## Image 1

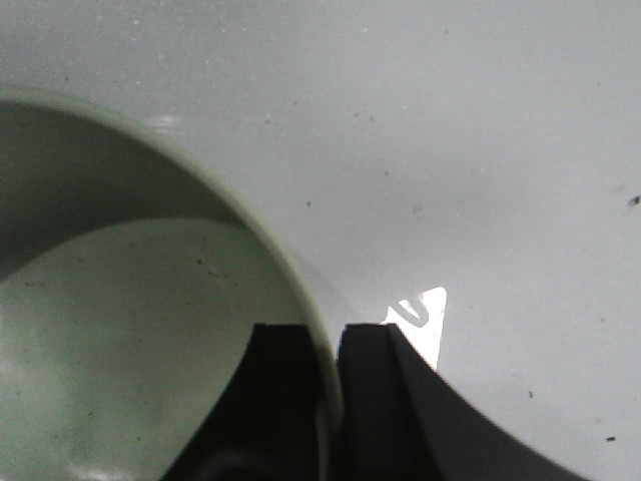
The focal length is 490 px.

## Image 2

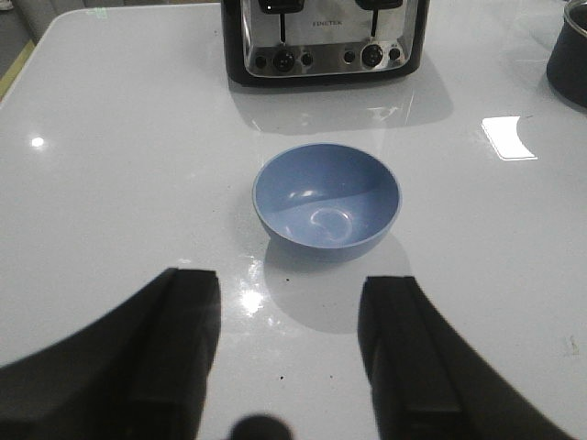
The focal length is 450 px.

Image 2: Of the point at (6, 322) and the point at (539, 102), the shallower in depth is the point at (6, 322).
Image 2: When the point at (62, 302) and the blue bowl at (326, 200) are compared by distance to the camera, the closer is the point at (62, 302).
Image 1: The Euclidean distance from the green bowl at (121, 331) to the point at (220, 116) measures 7.2 centimetres.
